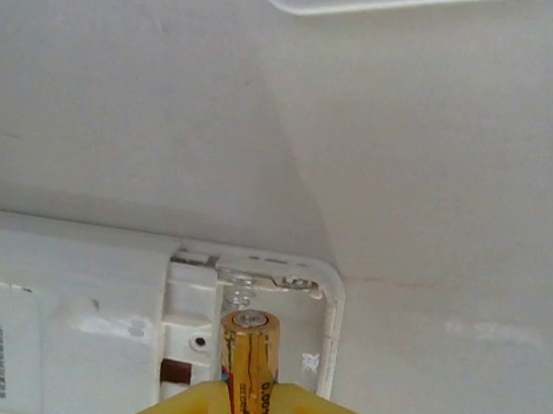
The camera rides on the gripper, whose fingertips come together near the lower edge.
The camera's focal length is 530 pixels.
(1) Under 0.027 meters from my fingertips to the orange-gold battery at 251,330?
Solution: Yes
